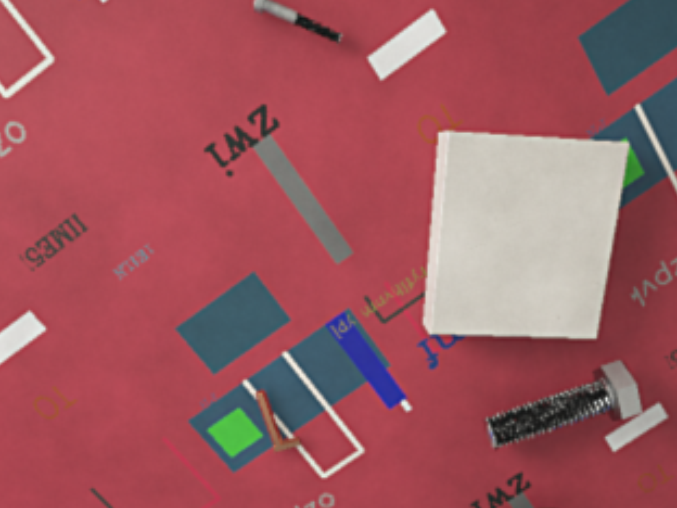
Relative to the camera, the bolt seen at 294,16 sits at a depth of 32 cm.
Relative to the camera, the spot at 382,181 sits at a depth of 34 cm.
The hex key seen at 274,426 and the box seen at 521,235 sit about 17 cm from each other.
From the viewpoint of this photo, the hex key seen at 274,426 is 35 cm away.
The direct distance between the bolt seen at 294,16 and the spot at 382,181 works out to 9 cm.
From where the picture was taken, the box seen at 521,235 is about 32 cm away.
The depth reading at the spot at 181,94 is 33 cm.
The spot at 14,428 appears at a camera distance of 35 cm.
